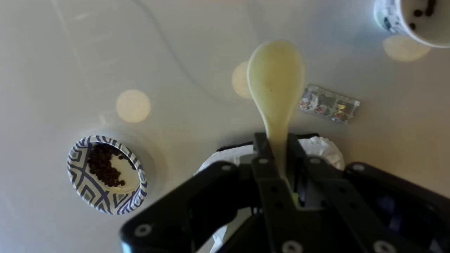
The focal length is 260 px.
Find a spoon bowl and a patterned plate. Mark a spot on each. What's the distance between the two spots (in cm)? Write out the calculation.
Spoon bowl: pixel (276, 72), depth ≈ 15.9 cm
Patterned plate: pixel (91, 188), depth ≈ 47.3 cm
Offset across the image ≈ 31.4 cm
Depth offset = 47.3 − 15.9 = 31.4 cm
Straight-line distance = √(offset across the image² + depth offset²) = √(31.4² + 31.4²) = 44.4 cm
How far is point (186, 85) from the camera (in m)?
0.40
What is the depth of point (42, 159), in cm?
50.6
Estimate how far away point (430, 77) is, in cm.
32.5
